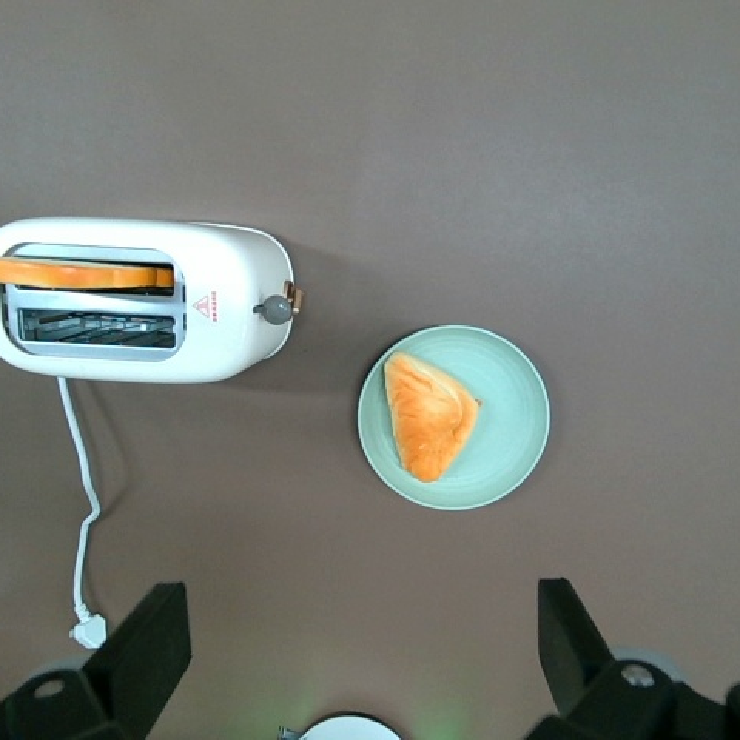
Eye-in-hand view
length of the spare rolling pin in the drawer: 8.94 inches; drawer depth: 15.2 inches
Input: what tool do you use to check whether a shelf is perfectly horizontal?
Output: a spirit level
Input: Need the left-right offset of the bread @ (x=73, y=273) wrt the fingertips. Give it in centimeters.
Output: 22.2 to the left
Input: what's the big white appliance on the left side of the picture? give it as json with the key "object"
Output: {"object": "toaster"}
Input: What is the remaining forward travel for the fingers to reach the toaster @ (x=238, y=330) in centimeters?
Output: 32.5
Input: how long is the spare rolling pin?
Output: 8.94 inches
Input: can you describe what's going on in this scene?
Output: a white toaster with a slice of bread in one slot sits on a plain brownish-grey surface, with its white cord and plug lying loose beside it. to its right is a light green plate holding a golden, roughly triangular piece of bread. two black gripper fingers show at the bottom corners, with part of a round white object between them.
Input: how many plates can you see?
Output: there's just one plate.
